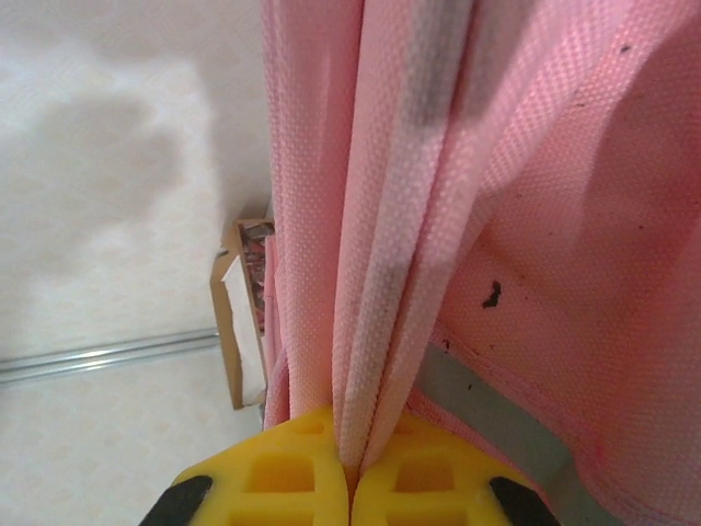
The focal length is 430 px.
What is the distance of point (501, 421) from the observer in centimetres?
9.6

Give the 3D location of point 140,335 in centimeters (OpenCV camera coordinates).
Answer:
(-38.4, 12.7, 78.5)

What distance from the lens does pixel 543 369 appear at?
0.093m

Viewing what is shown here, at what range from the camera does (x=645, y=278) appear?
0.081m

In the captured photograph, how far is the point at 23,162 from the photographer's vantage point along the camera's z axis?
397mm

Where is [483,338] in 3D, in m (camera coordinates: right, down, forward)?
(0.030, 0.016, 0.096)

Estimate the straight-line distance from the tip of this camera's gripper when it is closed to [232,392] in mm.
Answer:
599

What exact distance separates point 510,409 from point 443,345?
0.067 ft

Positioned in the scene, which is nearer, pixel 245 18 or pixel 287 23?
pixel 287 23

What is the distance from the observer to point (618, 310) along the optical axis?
0.277ft

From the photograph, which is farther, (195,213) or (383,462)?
(195,213)

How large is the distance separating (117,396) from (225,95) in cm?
58.9

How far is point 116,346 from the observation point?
0.771 meters

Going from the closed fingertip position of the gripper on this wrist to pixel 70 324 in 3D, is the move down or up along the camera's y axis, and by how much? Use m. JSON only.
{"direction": "down", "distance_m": 0.054}

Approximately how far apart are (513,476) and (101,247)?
0.583 metres

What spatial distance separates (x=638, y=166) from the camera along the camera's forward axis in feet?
0.260

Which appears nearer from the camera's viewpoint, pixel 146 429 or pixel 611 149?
pixel 611 149

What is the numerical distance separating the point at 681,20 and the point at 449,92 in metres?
0.054

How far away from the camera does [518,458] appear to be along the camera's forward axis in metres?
0.095

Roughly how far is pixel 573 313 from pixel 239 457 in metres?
0.071

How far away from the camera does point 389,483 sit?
64 mm

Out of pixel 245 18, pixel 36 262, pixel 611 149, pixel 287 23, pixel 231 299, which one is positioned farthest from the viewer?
pixel 231 299

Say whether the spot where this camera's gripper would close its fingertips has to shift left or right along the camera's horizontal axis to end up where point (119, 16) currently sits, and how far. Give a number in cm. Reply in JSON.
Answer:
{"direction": "left", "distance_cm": 17.7}

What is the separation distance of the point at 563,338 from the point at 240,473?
0.069 meters

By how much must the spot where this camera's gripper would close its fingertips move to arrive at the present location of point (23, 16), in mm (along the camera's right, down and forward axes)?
(-232, -213, 211)

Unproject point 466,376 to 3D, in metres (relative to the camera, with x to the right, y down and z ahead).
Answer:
(0.026, 0.025, 0.097)

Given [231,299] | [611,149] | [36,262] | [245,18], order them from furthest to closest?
[231,299] > [36,262] > [245,18] > [611,149]
